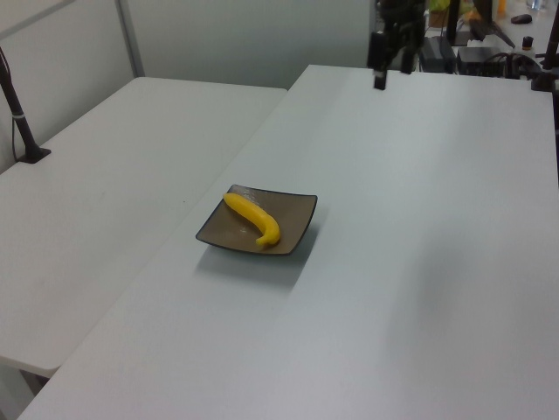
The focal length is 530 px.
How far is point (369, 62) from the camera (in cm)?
90.4
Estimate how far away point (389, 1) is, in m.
0.87
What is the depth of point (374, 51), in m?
0.89
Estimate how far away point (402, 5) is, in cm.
86.1
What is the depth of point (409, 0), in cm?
85.5
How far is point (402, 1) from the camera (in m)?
0.86
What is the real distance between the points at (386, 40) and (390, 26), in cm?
3.0
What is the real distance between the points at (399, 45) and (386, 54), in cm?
2.7
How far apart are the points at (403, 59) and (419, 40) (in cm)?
4.3
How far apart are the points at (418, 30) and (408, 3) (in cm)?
11.0
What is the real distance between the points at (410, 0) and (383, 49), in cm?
8.5
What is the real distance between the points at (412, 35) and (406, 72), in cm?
8.7
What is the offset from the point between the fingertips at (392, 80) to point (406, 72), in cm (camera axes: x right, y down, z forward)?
3.1, -2.2, 2.2
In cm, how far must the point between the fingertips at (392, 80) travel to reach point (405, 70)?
4.4
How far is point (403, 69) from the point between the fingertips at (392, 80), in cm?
4.4
